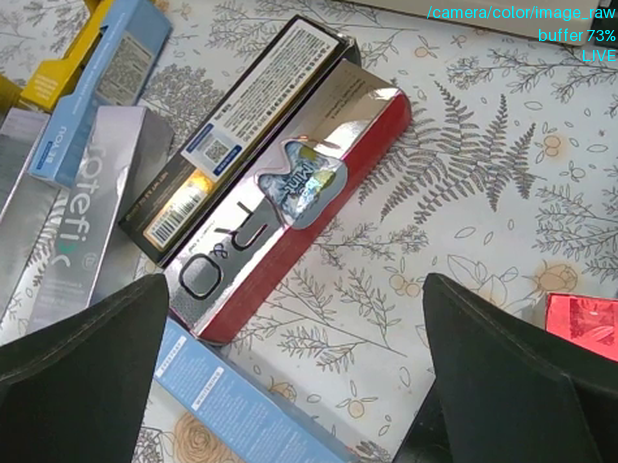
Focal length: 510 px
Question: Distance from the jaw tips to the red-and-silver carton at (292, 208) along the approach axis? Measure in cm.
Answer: Approximately 11.5 cm

